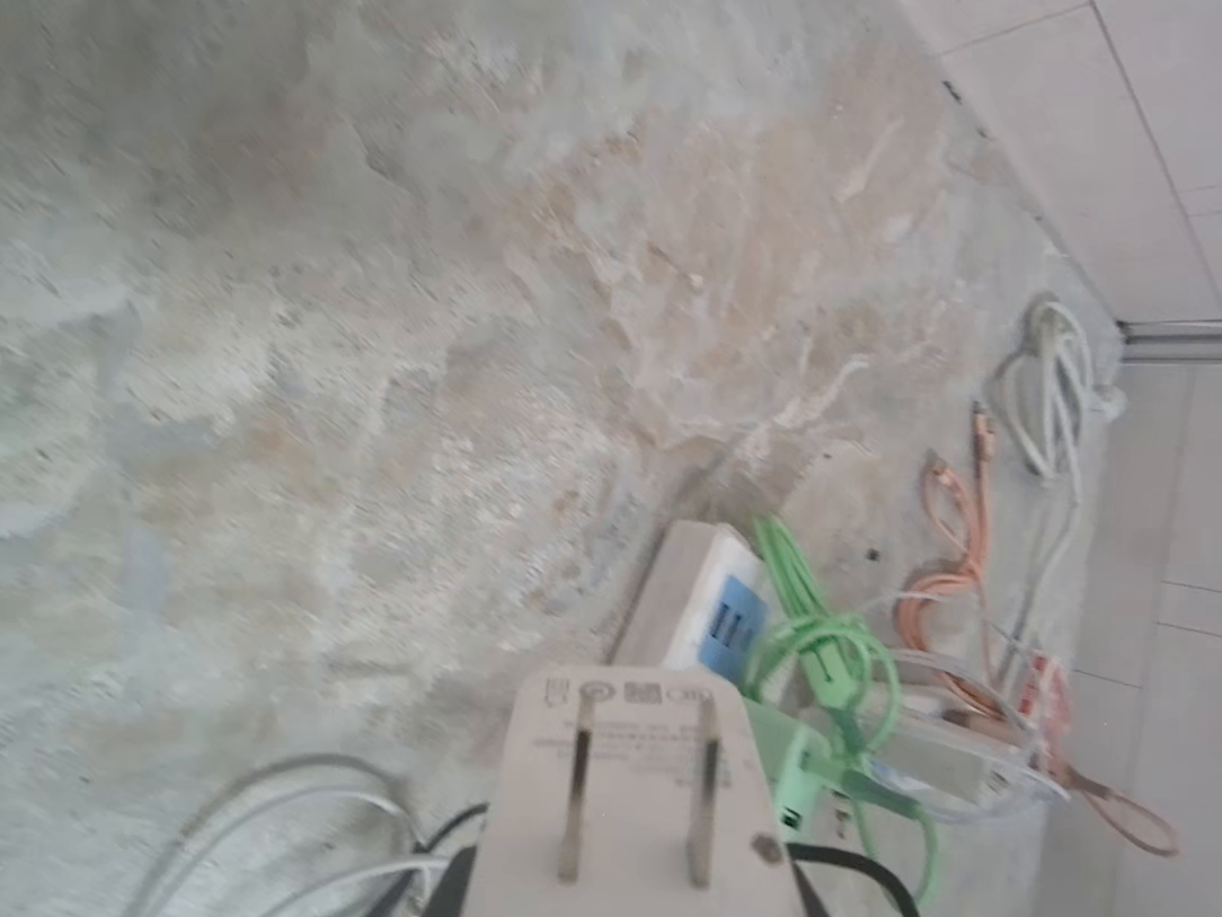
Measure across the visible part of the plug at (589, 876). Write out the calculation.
Actual size ≈ 3.1 cm
Opposite edges: (471, 876), (794, 876)
Size in pixels = 794 − 471 = 323 px
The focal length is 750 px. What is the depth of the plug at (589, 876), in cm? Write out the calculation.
Depth = focal length × actual size ÷ size in pixels = 750 × 3.1 ÷ 323 = 7.2 cm
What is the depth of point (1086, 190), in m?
0.573
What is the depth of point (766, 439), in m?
0.359
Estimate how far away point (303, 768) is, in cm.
22.1
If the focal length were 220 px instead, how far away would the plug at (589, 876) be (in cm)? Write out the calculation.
Depth = focal length × actual size ÷ size in pixels = 220 × 3.1 ÷ 323 = 2.1 cm
